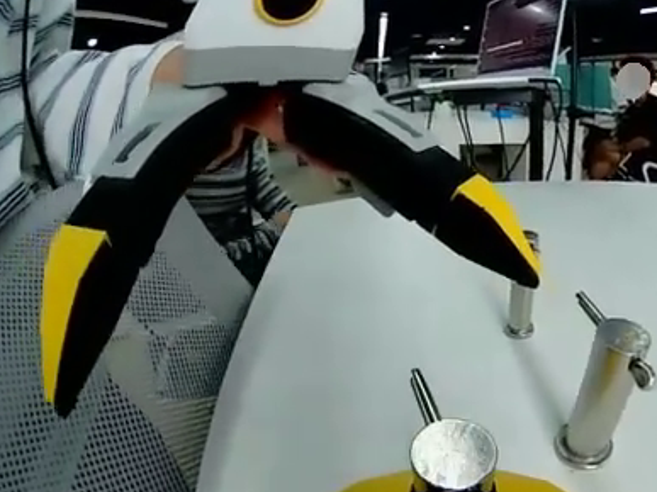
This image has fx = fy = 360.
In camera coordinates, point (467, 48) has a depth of 4.778 metres.
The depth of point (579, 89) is 1.386 metres.
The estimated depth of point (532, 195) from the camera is 0.439 metres.
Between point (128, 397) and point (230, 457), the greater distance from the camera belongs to point (128, 397).
